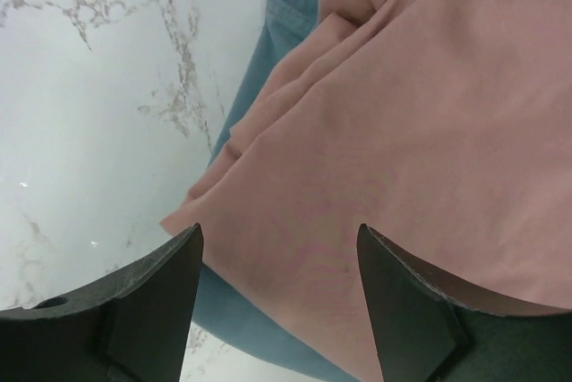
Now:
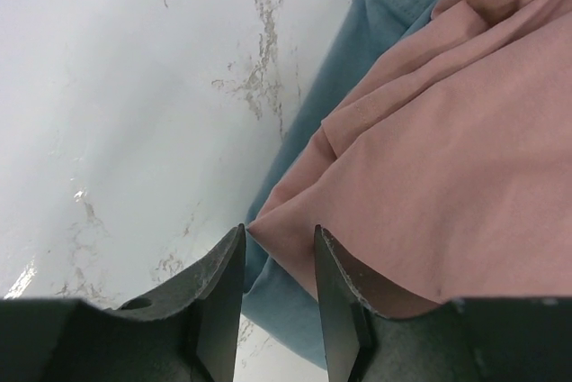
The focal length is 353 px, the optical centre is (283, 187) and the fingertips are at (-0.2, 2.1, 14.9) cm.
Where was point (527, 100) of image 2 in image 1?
[397, 87]
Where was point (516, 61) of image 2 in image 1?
[376, 56]
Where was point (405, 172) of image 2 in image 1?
[300, 164]
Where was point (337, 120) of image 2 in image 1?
[241, 126]
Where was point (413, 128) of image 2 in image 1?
[300, 124]
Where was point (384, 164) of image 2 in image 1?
[283, 158]
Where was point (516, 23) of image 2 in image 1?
[372, 25]
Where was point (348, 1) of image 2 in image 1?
[259, 28]
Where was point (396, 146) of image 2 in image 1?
[288, 141]
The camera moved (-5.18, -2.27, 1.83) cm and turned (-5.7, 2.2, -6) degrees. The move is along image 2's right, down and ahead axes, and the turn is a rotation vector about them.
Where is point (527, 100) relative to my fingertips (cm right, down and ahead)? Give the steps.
Match in image 1: (397, 87)
Lens distortion: small
With the camera's turn undone = (397, 87) rotated by (5.7, -2.2, 6) degrees = (397, 62)
Disparity in x = 397 − 527 = -130 px
Pixels from centre = 397 − 283 = 114 px
Depth = (focal length × move right − pixels from centre × move ahead) ÷ disparity = (353 × (-5.18) − 114 × 1.83) ÷ (-130) = (-1828.54 − 208.62) ÷ (-130) = -2037.16 ÷ (-130) = 15.7 cm
Right of the camera ≈ 11.0 cm
Down from the camera ≈ -3.9 cm
Offset = (right, down, depth) − fingertips = (11.0, -3.9, 15.7) − (-0.2, 2.1, 14.9) = (11.2, -6.0, 0.8) cm
If I closed now, would that point be between the fingertips? no
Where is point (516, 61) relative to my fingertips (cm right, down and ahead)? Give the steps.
Match in image 1: (376, 56)
Lens distortion: small
With the camera's turn undone = (376, 56) rotated by (5.7, -2.2, 6) degrees = (381, 26)
Disparity in x = 381 − 516 = -135 px
Pixels from centre = 381 − 283 = 98 px
Depth = (focal length × move right − pixels from centre × move ahead) ÷ disparity = (353 × (-5.18) − 98 × 1.83) ÷ (-135) = (-1828.54 − 179.34) ÷ (-135) = -2007.88 ÷ (-135) = 14.9 cm
Right of the camera ≈ 10.0 cm
Down from the camera ≈ -5.4 cm
Offset = (right, down, depth) − fingertips = (10.0, -5.4, 14.9) − (-0.2, 2.1, 14.9) = (10.2, -7.5, 0.0) cm
If I closed now, would that point be between the fingertips? no
